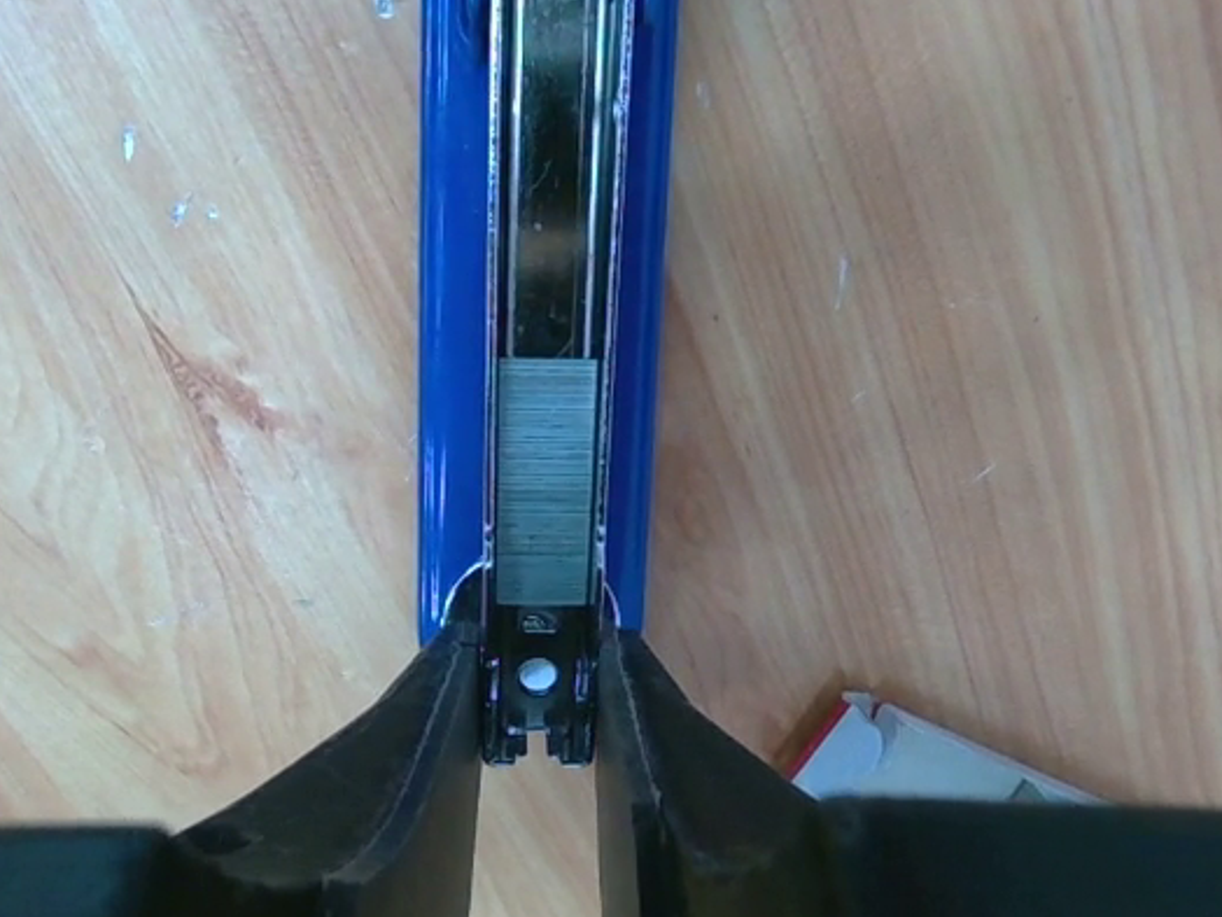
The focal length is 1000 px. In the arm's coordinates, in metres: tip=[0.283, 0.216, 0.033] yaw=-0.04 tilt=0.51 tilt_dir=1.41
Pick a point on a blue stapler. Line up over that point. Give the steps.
Blue stapler: pixel (549, 213)
Spot straight below the gripper: (493, 652)
Gap right in the picture ~ 0.007 m
Gap up in the picture ~ 0.063 m
Picture right, in the arm's axes = (cos(yaw), sin(yaw)) = (cos(-0.04), sin(-0.04)) = (0.999, -0.040)
Picture up, in the arm's axes = (-sin(yaw), cos(yaw)) = (0.040, 0.999)
Move = gap right * picture right + gap up * picture up = 0.007 * (0.999, -0.040) + 0.063 * (0.040, 0.999) = (0.010, 0.063) m
Goal = tip + move = (0.283, 0.216) + (0.010, 0.063) = (0.293, 0.279) m
Distance to move = sqrt(0.010**2 + 0.063**2) = 0.064 m
Lined up to begin with (within 0.02 m)? 0.064 >= 0.02, so no
